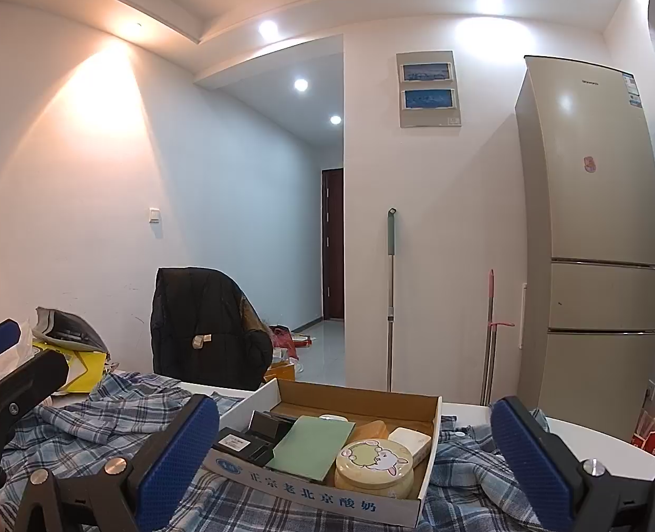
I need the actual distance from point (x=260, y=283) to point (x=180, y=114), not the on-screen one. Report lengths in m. 1.82 m.
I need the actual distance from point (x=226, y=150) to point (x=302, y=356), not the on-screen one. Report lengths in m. 2.08 m.
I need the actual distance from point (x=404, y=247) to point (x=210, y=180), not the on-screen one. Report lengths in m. 1.76 m.
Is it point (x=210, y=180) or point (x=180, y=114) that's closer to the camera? Point (x=180, y=114).
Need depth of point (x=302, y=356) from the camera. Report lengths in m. 3.07 m.
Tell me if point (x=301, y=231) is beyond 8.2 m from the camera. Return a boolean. False
